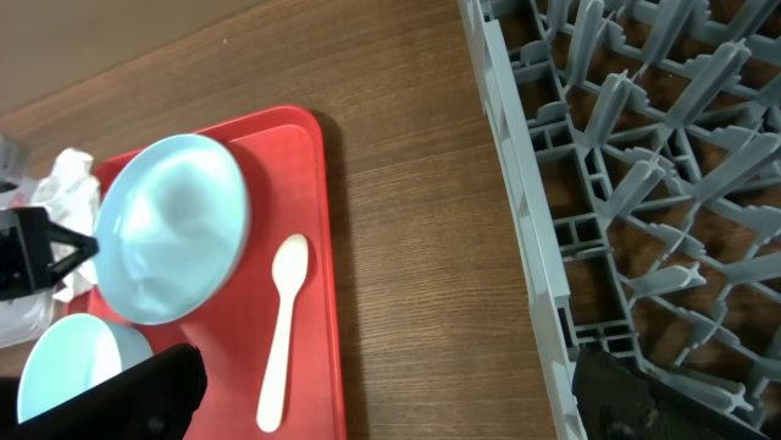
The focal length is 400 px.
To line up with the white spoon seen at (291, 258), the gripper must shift left.
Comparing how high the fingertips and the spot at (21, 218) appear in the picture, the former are lower.
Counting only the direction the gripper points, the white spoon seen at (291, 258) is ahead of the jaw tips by 21.8 cm.
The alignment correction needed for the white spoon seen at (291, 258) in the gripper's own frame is 8.2 cm to the left and 9.8 cm down.
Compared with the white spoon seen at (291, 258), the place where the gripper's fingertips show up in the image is lower.
